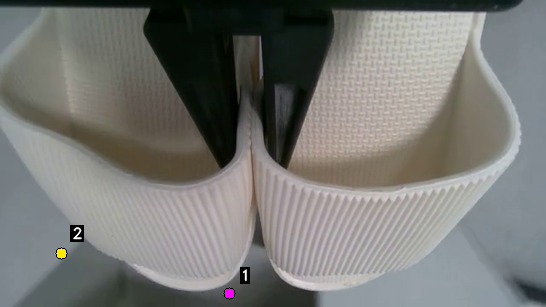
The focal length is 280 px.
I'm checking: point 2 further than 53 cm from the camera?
no

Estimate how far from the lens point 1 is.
roughly 27 cm

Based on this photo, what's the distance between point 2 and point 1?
roughly 17 cm

